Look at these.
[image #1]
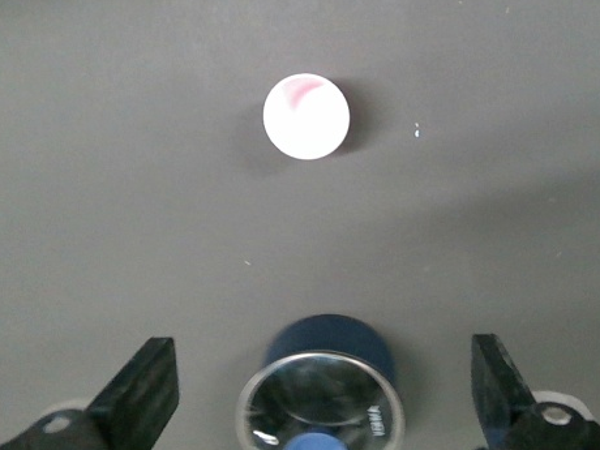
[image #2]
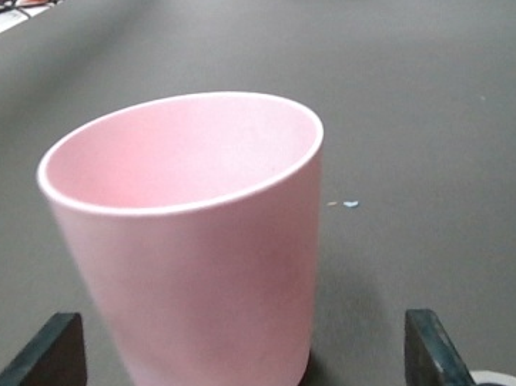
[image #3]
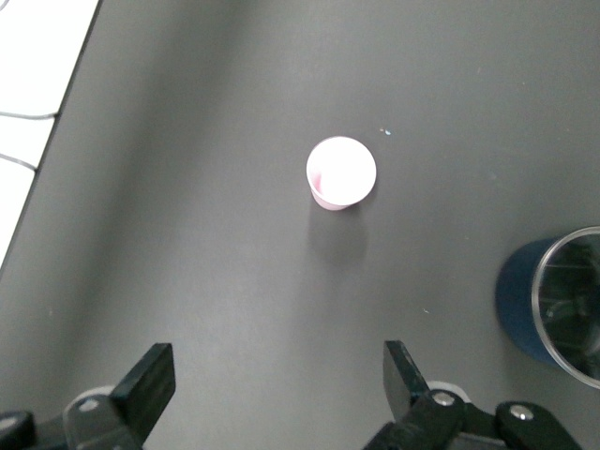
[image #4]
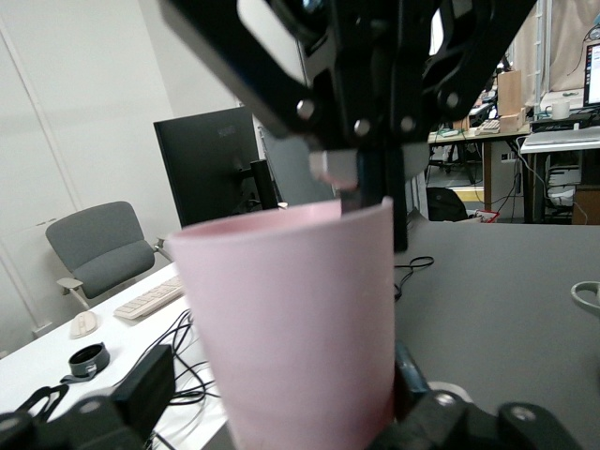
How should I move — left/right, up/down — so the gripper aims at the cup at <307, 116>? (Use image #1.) left: 3.8cm, then up: 9.2cm
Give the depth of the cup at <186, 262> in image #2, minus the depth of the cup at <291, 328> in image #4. 2.7cm
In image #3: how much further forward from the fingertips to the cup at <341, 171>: 27.8cm
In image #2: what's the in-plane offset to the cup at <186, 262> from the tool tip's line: left: 1.1cm, then up: 3.8cm
